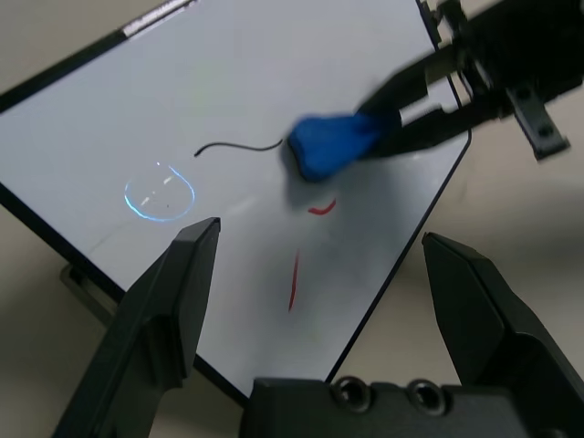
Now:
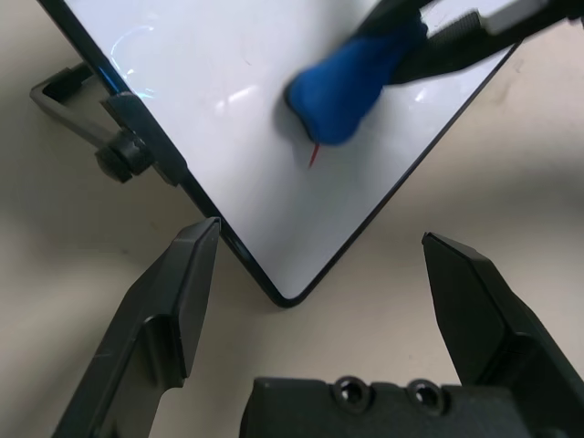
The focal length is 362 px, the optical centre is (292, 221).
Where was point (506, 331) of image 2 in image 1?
on the gripper
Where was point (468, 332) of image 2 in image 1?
on the gripper
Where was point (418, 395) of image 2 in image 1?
on the gripper
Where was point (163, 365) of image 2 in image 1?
on the gripper
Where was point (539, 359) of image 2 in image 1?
on the gripper
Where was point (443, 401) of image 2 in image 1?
on the gripper
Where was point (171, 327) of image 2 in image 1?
on the gripper
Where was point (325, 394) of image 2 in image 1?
on the gripper
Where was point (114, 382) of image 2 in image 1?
on the gripper
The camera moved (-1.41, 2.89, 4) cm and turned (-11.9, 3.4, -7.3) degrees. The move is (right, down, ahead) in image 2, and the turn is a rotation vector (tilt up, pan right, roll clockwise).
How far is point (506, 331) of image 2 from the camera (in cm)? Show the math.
Match in image 1: it moves with the camera, so can't triangulate
Depth by eye ≈ 7.7 cm
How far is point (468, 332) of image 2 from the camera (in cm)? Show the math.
Match in image 1: it moves with the camera, so can't triangulate
Depth by eye ≈ 9.2 cm
